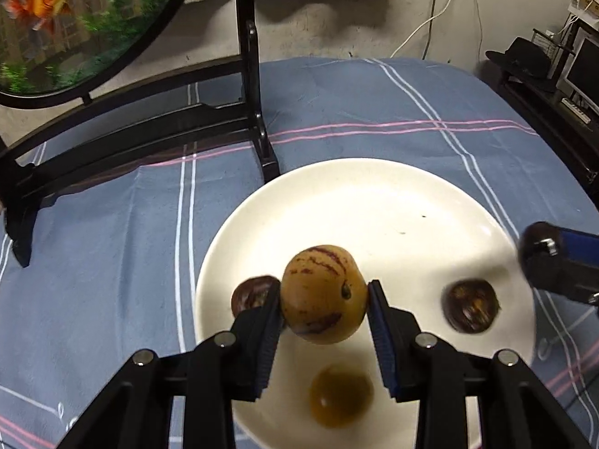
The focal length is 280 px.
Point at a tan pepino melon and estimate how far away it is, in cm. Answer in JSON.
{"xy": [323, 294], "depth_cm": 9.9}
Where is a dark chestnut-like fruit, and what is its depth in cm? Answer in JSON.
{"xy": [471, 306], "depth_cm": 17.6}
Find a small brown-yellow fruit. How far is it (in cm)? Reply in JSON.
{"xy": [341, 395], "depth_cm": 13.1}
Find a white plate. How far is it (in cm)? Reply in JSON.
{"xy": [370, 186], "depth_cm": 25.2}
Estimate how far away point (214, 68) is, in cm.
22.0
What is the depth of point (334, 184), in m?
0.246
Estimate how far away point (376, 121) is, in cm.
32.3
